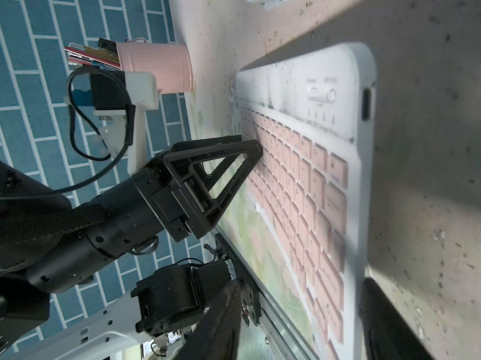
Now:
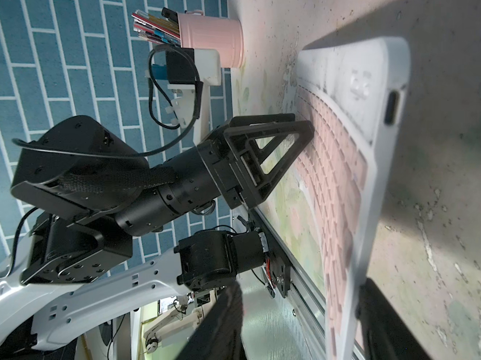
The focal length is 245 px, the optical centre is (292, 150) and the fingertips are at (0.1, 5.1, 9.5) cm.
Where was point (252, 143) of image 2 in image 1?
[197, 167]
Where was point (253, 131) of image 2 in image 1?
[197, 154]
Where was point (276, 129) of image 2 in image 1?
[222, 151]
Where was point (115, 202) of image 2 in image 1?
[22, 256]
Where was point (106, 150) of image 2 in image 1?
[9, 192]
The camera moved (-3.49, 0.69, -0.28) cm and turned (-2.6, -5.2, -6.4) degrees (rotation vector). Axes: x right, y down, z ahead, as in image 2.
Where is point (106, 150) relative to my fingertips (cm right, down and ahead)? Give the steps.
In image 1: (9, 192)
Lens distortion: small
Without the rotation = (9, 192) rotated by (2.6, 5.2, 6.4) degrees = (55, 150)
Parallax in x = 55 - 106 = -51 px
Pixels from centre = 55 - 292 = -237 px
Depth = (focal length · move right - pixels from centre · move ahead) / parallax = (245 · (-3.49) - (-237) · (-0.28)) / (-51) = (-855.05 - 66.36) / (-51) = -921.41 / (-51) = 18.1 cm
Right of the camera = (x - centre x) · depth / focal length = (106 - 292) · 18.1 / 245 = -13.7 cm
Down from the camera = (y - centre y) · depth / focal length = (150 - 150) · 18.1 / 245 = 0.0 cm
From the fingertips = (right, down, depth) - fingertips = (-13.7, 0.0, 18.1) - (0.1, 5.1, 9.5) = (-13.8, -5.1, 8.6) cm
Would the fingertips close on that exact spot? no
